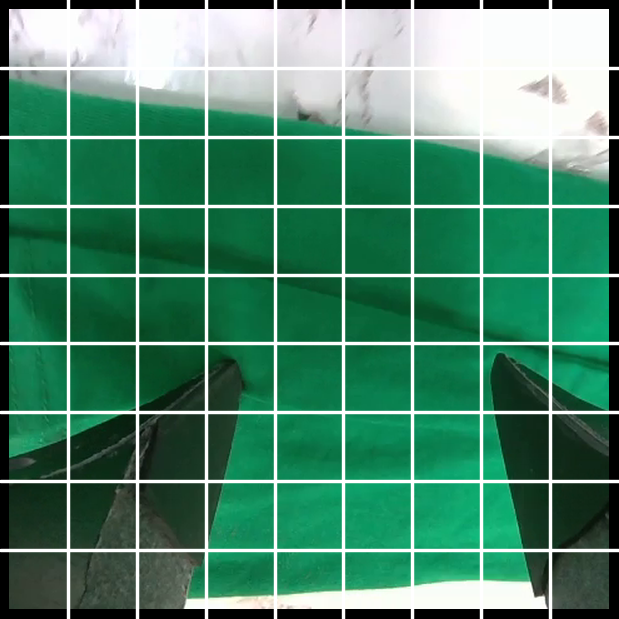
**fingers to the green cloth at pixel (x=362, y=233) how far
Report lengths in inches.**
approx. 1.7 in

